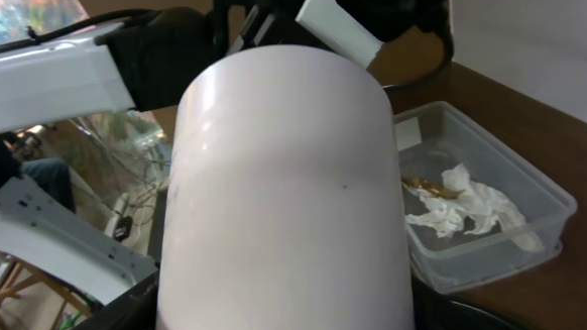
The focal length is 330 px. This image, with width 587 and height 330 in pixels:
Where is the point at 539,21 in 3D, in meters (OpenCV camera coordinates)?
(0.458, -0.267, 0.624)

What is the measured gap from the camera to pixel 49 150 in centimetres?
229.1

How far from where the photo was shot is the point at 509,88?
765 millimetres

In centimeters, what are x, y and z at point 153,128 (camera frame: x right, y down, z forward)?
(-109.6, -28.5, 252.8)

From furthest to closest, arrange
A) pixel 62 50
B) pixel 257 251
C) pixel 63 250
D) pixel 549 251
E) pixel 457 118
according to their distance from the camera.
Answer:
pixel 457 118 > pixel 549 251 > pixel 63 250 > pixel 62 50 > pixel 257 251

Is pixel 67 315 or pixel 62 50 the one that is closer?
pixel 62 50

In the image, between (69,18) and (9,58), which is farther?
(69,18)

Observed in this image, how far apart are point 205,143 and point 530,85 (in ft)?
2.712

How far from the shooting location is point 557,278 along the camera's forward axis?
0.427 meters

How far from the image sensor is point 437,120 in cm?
64.5

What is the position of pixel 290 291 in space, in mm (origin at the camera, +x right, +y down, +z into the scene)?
(-1, 24, 63)

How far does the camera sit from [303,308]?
0.062 meters

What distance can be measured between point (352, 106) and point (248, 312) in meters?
0.054

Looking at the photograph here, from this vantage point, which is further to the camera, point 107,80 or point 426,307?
point 107,80

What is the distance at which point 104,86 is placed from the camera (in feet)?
0.763

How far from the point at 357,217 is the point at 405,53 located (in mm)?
953

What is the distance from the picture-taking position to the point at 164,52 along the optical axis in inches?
8.71

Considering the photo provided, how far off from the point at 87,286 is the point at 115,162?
8.384 feet

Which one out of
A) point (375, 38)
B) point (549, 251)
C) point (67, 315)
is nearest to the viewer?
point (375, 38)

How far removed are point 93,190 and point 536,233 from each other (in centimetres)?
282.1

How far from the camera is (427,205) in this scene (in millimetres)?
538

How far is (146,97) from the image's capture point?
0.237 m

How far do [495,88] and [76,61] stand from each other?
851 millimetres
